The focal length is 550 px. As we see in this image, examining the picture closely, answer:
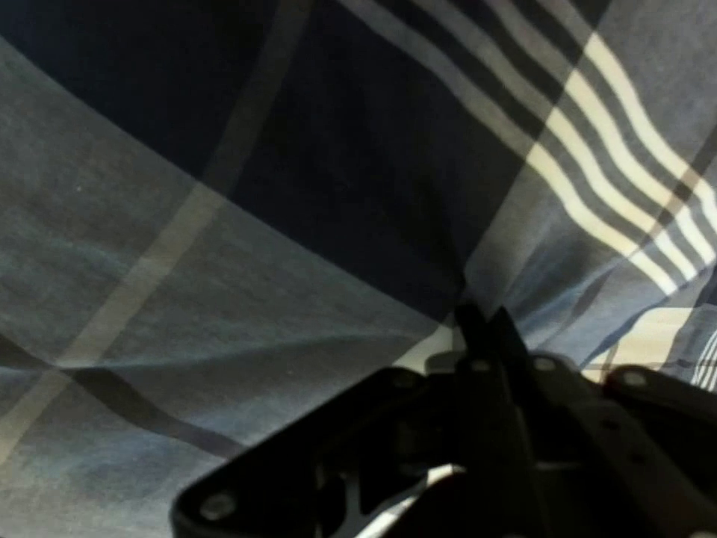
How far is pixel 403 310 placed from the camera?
0.166 metres

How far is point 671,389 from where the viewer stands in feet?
0.374

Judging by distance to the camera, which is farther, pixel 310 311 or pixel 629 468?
pixel 310 311

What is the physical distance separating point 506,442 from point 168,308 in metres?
0.108

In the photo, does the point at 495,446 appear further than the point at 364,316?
No

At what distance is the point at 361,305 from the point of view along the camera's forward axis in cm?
16.6

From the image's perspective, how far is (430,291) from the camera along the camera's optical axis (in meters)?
0.164

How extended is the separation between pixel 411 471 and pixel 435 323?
5.5cm

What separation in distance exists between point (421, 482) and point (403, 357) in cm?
5.3

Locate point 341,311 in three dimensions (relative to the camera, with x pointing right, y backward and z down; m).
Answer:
(-0.005, -0.166, 0.013)

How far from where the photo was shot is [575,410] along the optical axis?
10.1cm

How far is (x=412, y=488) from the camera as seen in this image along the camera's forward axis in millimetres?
121

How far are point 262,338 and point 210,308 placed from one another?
0.68 inches

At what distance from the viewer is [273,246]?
0.157 meters

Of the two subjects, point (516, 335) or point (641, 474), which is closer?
point (641, 474)

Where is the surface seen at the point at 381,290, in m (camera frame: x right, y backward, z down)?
(0.007, -0.164, 0.006)

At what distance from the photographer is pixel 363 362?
171 millimetres
